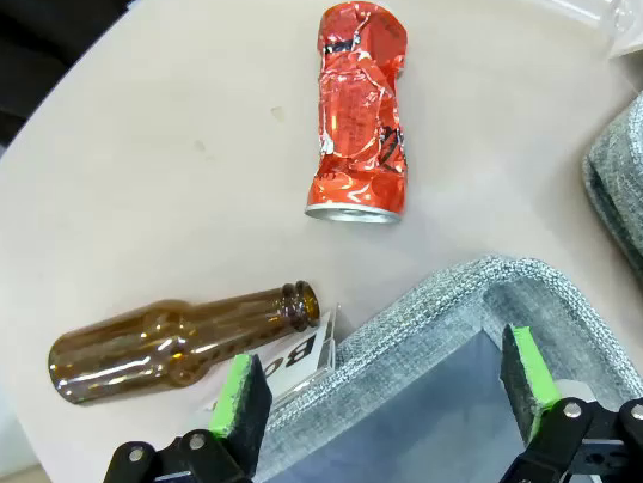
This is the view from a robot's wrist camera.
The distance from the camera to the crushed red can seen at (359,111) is 9 in.
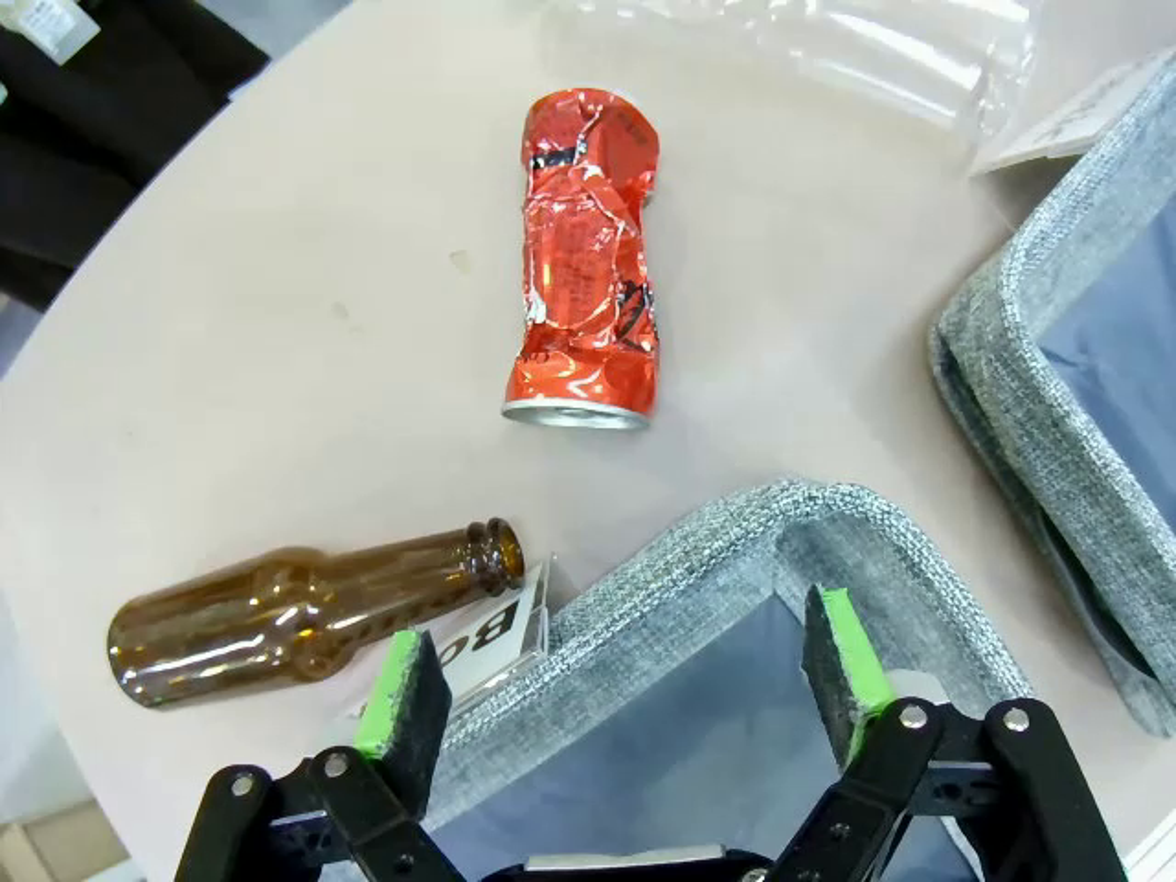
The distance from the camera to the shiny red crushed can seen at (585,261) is 9 in.
